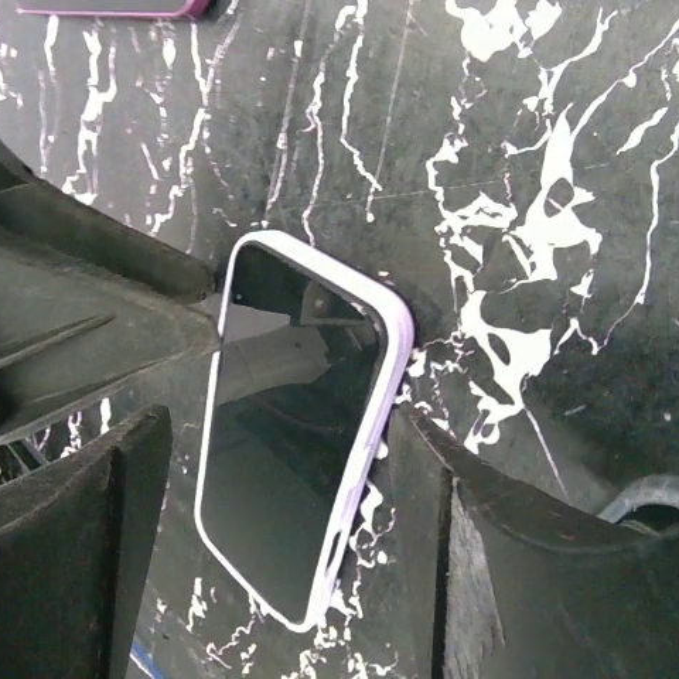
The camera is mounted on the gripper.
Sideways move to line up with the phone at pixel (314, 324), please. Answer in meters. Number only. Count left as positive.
-0.010
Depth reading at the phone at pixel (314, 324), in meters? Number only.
0.204
